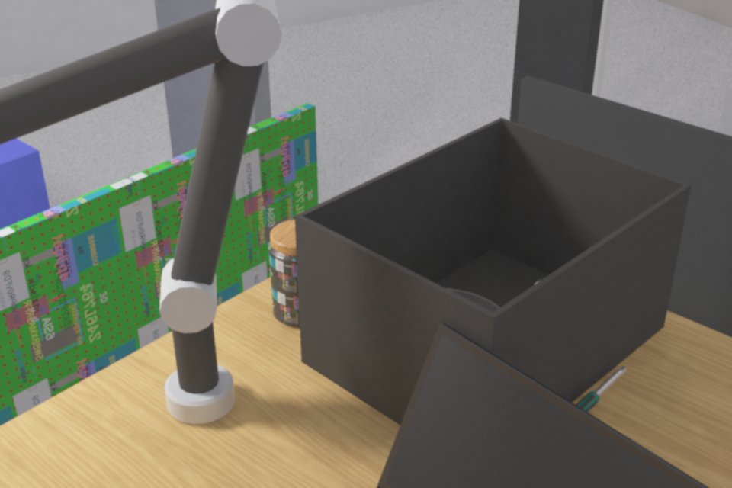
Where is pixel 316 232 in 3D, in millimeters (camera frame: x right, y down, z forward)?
(-59, -13, 1144)

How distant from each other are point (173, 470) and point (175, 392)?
0.10 metres

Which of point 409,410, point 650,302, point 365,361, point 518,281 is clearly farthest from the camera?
point 518,281

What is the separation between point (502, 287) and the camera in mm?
1419

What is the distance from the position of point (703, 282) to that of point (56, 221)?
42.74 inches

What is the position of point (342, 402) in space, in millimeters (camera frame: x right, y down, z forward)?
(-29, 197, 1206)

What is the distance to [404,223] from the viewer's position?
4.323 ft

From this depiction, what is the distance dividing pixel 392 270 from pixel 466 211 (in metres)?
0.38

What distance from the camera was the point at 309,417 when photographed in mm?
1184

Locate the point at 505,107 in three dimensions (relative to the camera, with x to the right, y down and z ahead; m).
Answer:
(0.578, -0.568, 4.051)

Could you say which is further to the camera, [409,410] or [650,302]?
[650,302]

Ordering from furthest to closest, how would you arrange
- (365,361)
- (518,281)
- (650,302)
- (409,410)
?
(518,281) → (650,302) → (365,361) → (409,410)

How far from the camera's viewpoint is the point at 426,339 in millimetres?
1073

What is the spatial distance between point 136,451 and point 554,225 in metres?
0.66

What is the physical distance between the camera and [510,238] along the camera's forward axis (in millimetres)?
1474

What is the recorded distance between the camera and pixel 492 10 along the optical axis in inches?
202.68

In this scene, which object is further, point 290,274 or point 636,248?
point 290,274

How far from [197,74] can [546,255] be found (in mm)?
1615

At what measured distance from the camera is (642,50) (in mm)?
4620

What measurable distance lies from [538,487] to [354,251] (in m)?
0.33

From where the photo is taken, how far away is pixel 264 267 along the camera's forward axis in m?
1.79

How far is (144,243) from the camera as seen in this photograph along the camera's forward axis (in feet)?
5.08
